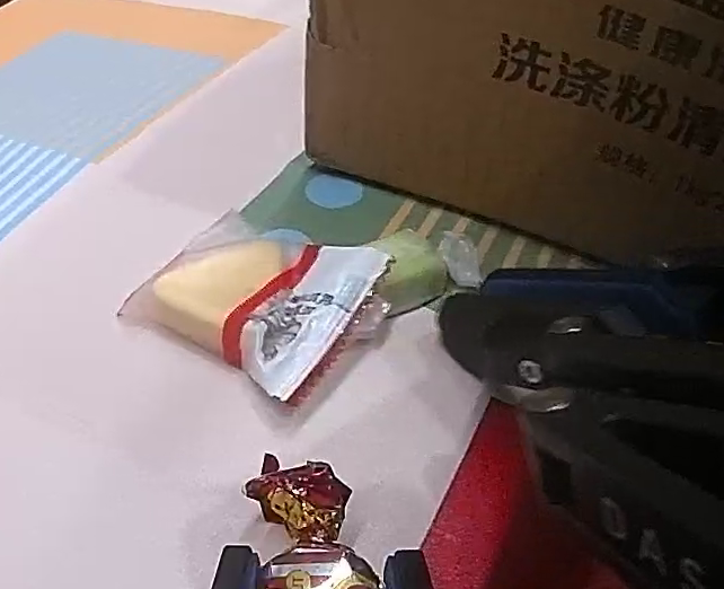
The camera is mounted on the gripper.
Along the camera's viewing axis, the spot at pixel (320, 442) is 145mm out.
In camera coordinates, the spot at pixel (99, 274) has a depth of 178mm.
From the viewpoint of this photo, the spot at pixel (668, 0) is 133mm away.
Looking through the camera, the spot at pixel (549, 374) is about 107mm away.
